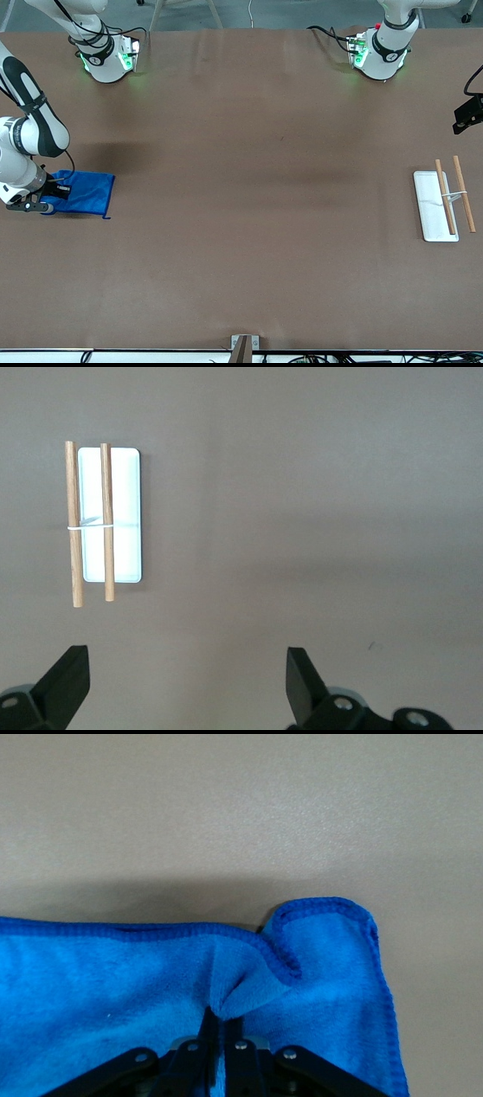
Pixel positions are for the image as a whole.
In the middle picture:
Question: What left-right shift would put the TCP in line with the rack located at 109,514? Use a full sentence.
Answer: The left-right offset of the rack located at 109,514 with respect to the end effector is 14.0cm left.

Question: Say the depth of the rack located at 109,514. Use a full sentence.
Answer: The estimated depth of the rack located at 109,514 from the camera is 50.4cm.

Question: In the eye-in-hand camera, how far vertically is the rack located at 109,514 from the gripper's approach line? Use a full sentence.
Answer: In the end effector frame, the vertical misalignment between the approach axis and the rack located at 109,514 is 7.1cm up.

